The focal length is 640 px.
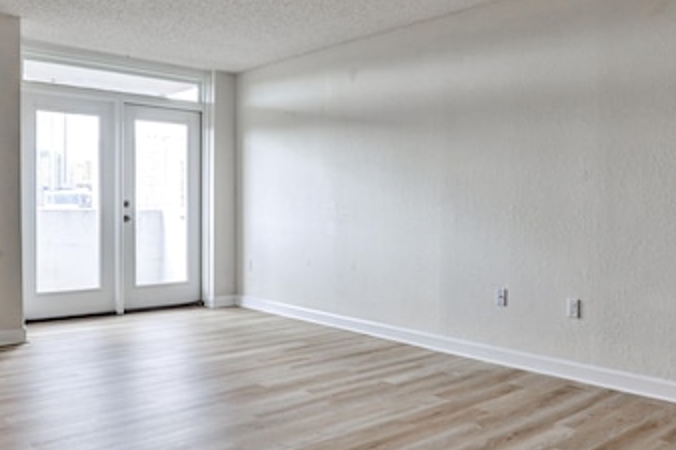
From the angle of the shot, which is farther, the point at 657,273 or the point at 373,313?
the point at 373,313

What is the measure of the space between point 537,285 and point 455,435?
1532 millimetres

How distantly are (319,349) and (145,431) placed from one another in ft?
6.39

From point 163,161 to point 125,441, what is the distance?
4.27 meters

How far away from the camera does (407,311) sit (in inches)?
204

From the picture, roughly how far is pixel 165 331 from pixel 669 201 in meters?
4.17

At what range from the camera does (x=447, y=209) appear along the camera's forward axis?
4838mm

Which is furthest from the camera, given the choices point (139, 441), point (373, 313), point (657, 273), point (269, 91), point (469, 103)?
point (269, 91)

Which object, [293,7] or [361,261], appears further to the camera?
[361,261]

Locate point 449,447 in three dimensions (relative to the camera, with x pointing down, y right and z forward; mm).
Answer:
(1021, 515, 2893)

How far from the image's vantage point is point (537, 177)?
4.20 meters

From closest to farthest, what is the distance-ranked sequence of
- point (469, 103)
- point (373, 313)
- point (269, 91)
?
point (469, 103) < point (373, 313) < point (269, 91)

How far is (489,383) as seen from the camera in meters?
3.95

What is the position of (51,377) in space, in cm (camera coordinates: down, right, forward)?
(97, -182, 419)

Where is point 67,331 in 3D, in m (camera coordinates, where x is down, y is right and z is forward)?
(0.92, -2.34, 5.71)

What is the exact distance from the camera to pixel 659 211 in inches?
141

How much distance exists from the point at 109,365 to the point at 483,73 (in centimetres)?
334

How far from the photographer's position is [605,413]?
3327 millimetres

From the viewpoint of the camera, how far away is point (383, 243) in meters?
5.40

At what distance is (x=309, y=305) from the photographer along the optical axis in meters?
6.21

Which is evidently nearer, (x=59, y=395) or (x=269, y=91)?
(x=59, y=395)

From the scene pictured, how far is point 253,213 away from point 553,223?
12.1 ft

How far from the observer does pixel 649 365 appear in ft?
11.9
